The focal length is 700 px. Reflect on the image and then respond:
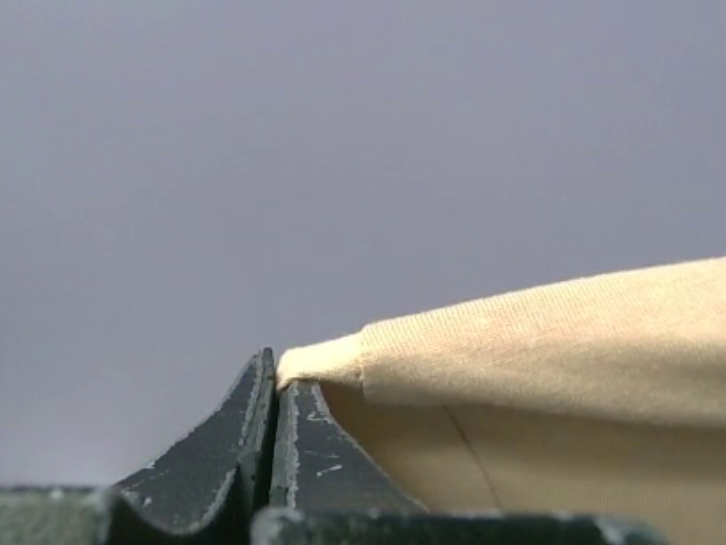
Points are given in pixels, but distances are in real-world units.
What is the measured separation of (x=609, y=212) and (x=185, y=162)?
42.4 cm

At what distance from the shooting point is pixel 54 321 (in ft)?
2.279

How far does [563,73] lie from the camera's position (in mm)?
646

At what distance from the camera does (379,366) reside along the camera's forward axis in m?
0.148

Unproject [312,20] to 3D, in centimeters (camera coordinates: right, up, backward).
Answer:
(-4.3, 21.2, -59.0)

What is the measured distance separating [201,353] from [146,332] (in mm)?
63

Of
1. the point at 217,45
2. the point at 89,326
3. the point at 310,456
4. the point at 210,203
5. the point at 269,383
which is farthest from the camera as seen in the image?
the point at 89,326

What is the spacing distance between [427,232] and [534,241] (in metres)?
0.114

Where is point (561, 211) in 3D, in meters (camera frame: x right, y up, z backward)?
(0.198, 0.061, -0.717)

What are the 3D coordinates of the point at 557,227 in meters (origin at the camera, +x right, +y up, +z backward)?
(0.197, 0.046, -0.726)

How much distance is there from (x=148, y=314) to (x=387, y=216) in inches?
10.41

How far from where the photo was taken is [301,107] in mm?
626

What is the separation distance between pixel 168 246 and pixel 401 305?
250 mm

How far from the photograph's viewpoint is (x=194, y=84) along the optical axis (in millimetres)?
601

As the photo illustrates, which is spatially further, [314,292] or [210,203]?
[314,292]

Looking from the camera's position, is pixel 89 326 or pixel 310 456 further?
pixel 89 326

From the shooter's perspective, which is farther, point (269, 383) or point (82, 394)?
point (82, 394)

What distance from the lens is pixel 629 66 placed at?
0.652m

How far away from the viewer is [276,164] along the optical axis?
64.8cm

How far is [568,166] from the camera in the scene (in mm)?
694

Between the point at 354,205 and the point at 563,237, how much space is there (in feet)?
0.726

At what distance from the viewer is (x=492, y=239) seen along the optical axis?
28.40 inches

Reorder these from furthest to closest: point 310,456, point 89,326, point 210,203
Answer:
1. point 89,326
2. point 210,203
3. point 310,456
